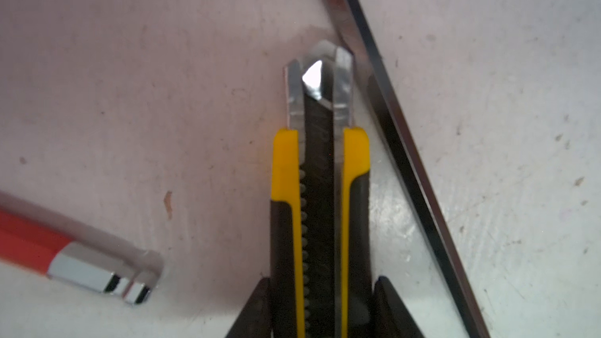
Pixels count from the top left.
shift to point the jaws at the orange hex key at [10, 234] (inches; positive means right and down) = -3.5, -1.2
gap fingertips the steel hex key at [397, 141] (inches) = 2.3
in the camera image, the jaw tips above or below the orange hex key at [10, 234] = below
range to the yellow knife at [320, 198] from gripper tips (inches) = 1.5
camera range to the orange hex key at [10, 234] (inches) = 3.0
